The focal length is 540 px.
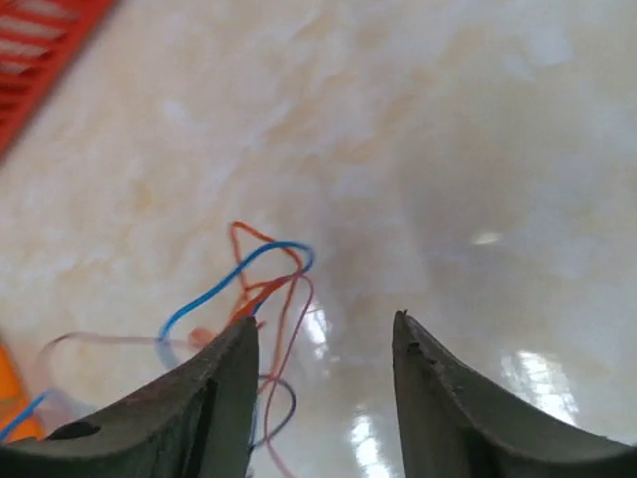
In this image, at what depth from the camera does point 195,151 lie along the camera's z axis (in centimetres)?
28.5

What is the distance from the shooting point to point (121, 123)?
12.19 inches

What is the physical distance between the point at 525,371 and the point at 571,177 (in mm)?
78

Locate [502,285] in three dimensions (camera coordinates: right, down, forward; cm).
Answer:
(7.4, 1.9, 21.2)

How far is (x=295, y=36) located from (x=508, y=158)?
0.113 meters

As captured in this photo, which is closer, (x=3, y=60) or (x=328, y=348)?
(x=328, y=348)

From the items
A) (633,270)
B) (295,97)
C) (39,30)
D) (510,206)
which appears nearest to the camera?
(633,270)

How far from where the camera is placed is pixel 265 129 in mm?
262

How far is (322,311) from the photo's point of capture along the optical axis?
254 millimetres

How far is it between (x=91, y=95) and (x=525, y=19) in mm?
243

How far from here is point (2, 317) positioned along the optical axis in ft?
1.259

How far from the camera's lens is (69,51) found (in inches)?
11.99

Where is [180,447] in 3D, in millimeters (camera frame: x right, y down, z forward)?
(-17, 26, 67)

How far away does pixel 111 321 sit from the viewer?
0.327 meters

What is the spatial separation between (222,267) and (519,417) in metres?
0.218

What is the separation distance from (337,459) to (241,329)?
0.505ft

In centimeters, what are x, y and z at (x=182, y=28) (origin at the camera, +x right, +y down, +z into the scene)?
(-7.0, -10.9, 28.2)

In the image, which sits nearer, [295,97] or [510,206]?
[510,206]

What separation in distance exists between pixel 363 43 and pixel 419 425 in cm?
18.1

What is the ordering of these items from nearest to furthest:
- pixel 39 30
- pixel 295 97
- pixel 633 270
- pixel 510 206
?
pixel 633 270, pixel 510 206, pixel 295 97, pixel 39 30

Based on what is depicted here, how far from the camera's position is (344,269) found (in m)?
0.246

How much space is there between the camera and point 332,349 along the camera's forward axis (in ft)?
0.829

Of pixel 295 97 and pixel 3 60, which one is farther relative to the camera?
pixel 3 60
